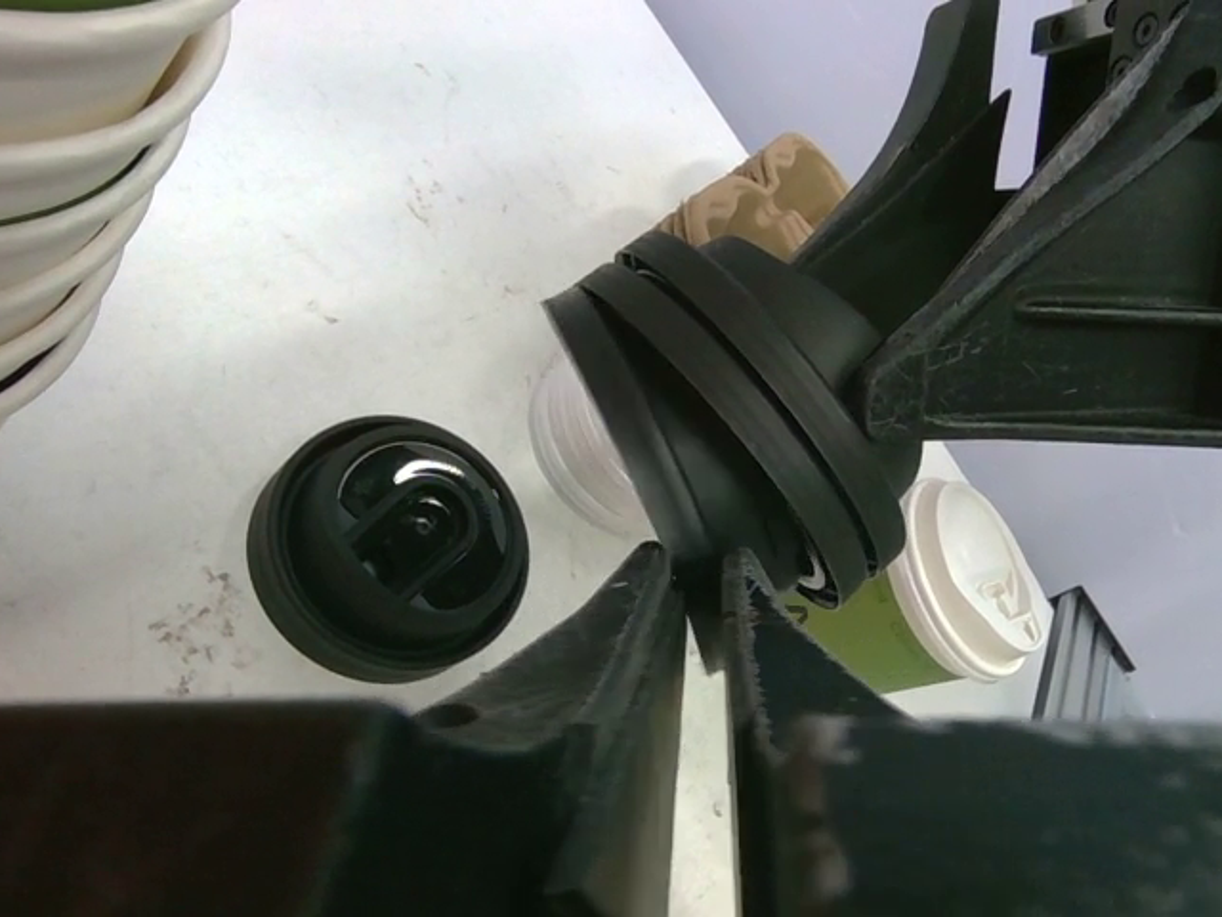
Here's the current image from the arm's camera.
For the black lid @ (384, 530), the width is 8.5 centimetres.
